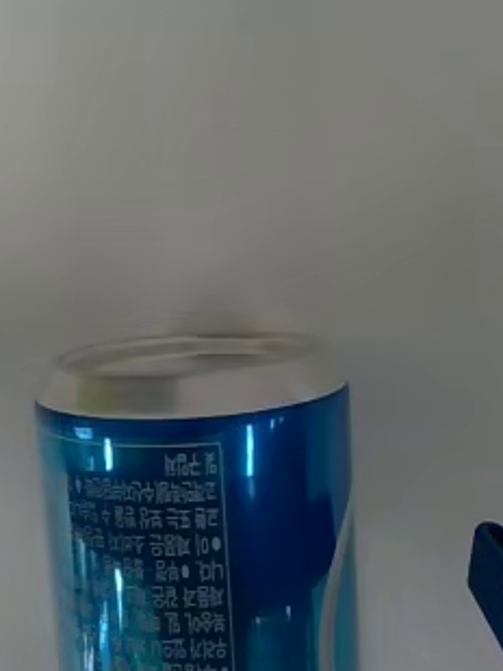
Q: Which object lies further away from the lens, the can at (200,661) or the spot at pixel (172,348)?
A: It would be the spot at pixel (172,348).
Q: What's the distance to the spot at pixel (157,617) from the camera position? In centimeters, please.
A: Close to 12.4 cm.
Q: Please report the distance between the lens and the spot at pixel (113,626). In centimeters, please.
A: 12.6 cm or so.
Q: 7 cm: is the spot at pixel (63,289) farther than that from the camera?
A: Yes.
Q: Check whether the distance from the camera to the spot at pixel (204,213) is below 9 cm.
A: No.
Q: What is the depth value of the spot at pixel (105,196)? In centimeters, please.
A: Its depth is about 16.9 cm.
